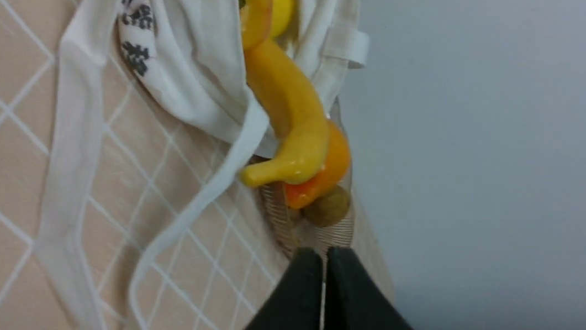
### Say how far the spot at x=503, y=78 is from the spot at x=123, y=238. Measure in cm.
49.2

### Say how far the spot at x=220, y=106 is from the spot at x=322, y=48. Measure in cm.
13.7

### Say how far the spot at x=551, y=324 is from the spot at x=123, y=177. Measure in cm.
84.6

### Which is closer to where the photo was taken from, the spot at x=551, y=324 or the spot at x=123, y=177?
spot at x=123, y=177

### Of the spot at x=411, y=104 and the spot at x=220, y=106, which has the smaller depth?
spot at x=220, y=106

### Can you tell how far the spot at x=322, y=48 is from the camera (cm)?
42.3

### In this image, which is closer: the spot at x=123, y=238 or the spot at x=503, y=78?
spot at x=123, y=238

